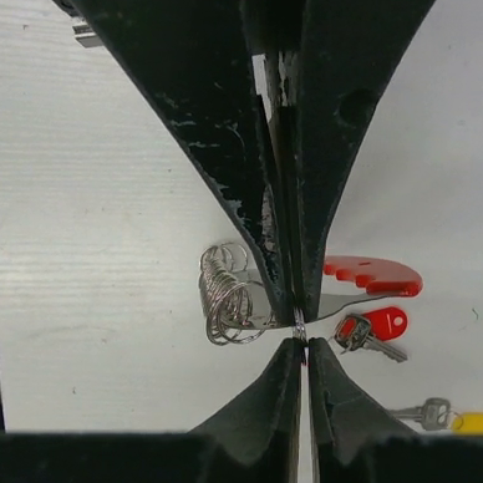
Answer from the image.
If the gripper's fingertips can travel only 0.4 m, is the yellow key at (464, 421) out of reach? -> no
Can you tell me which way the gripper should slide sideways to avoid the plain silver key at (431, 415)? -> left
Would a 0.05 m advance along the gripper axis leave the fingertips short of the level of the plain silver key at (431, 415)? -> yes
